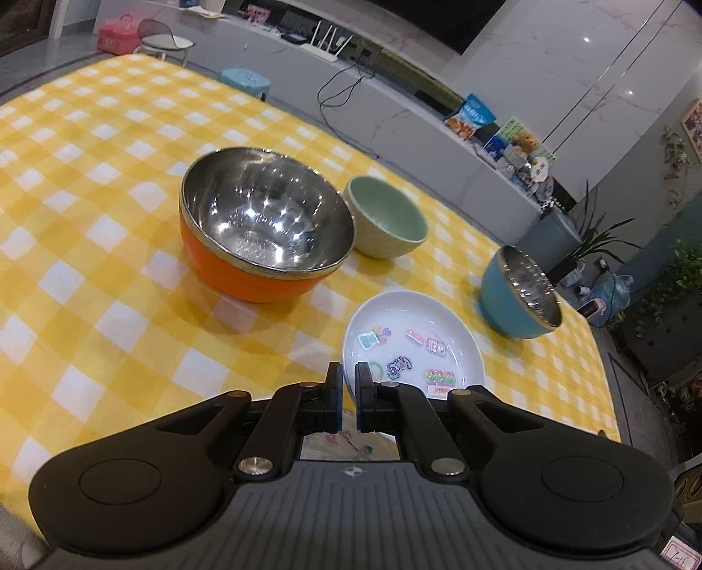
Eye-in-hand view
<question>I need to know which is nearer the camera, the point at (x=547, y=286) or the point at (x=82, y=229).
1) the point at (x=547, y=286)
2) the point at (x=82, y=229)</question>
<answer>2)</answer>
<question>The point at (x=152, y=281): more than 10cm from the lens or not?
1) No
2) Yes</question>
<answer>2)</answer>
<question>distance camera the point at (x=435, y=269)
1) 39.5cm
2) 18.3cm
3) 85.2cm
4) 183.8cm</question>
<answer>1)</answer>
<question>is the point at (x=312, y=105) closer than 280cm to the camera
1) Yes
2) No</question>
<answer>1)</answer>
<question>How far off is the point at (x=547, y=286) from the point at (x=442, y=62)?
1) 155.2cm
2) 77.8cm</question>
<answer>1)</answer>
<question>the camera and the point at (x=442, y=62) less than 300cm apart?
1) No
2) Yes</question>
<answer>2)</answer>
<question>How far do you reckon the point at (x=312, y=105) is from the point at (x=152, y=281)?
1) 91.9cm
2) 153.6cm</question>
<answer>2)</answer>
